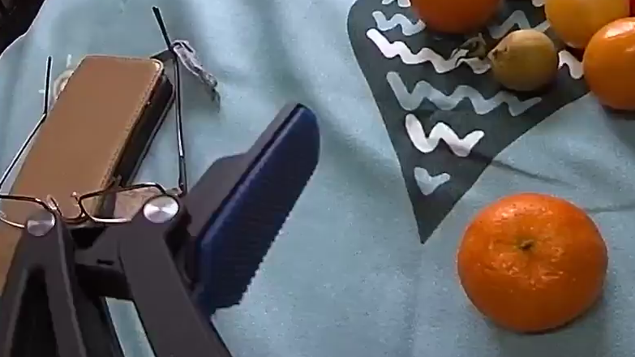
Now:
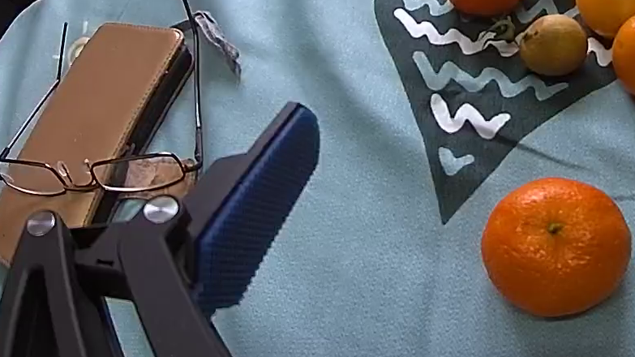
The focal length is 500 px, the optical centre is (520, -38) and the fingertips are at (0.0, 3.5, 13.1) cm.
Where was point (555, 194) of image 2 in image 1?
[525, 210]
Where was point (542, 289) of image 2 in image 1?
[516, 305]
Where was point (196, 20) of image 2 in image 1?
[175, 50]
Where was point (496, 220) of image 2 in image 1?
[469, 238]
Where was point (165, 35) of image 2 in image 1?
[146, 65]
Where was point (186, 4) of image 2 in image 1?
[164, 34]
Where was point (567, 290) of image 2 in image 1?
[541, 306]
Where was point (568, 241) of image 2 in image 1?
[540, 257]
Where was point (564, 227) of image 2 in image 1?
[535, 243]
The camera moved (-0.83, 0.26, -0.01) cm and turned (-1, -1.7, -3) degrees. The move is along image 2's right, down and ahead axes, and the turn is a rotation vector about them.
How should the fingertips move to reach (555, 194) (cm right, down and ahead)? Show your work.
In image 1: (525, 210)
Lens distortion: too large to triangulate
Depth by eye ≈ 13.4 cm
Right of the camera ≈ 1.0 cm
Down from the camera ≈ 6.7 cm
From the fingertips = (right, down, depth) − fingertips = (1.0, 6.7, 13.4) − (0.0, 3.5, 13.1) = (1.0, 3.2, 0.3) cm
Is that point where the fingertips would close? no
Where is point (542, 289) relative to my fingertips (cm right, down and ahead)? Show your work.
In image 1: (516, 305)
Lens distortion: too large to triangulate
Depth by eye ≈ 11.5 cm
Right of the camera ≈ 0.6 cm
Down from the camera ≈ 8.9 cm
From the fingertips = (right, down, depth) − fingertips = (0.6, 8.9, 11.5) − (0.0, 3.5, 13.1) = (0.6, 5.4, -1.6) cm
Is that point where the fingertips would close? no
